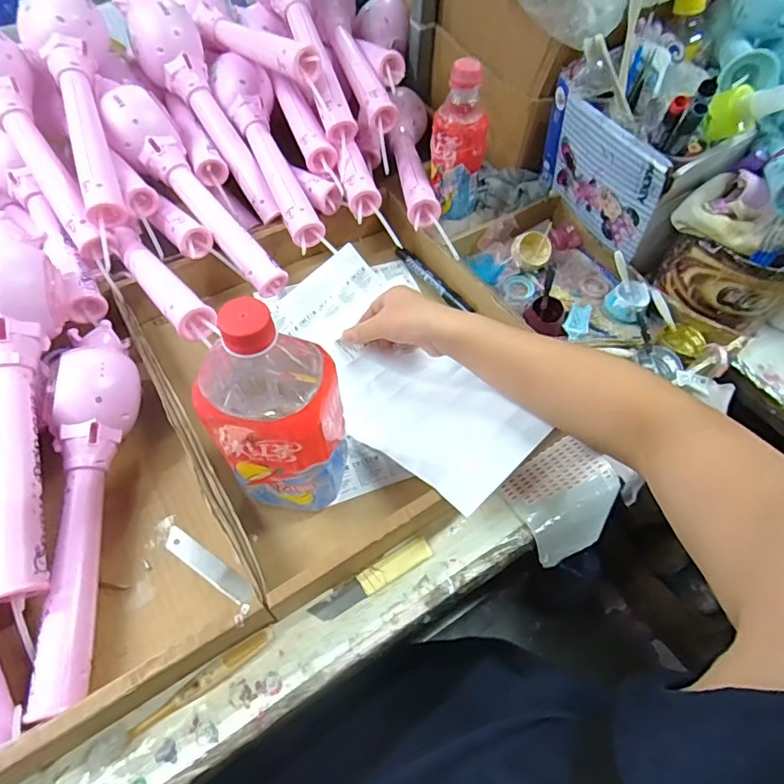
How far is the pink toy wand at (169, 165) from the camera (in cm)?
54.5
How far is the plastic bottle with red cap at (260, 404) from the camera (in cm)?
36.8
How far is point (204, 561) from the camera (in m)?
0.409
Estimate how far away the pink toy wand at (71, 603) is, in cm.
39.1
